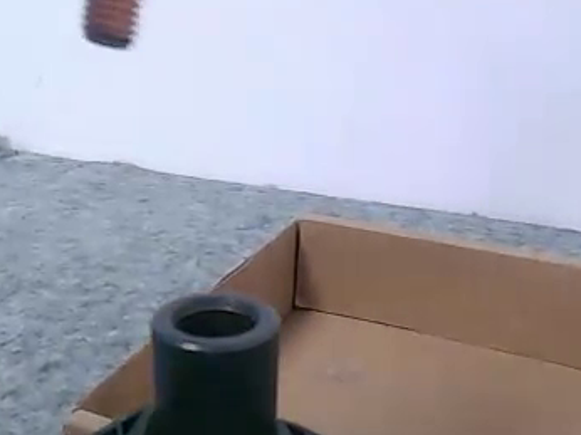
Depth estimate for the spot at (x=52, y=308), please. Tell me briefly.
Roughly 13.3 inches from the viewpoint.
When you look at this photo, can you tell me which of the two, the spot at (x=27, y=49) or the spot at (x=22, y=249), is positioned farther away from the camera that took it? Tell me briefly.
The spot at (x=27, y=49) is the farther one.
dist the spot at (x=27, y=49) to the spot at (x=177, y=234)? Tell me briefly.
Roughly 9.5 inches in a straight line.
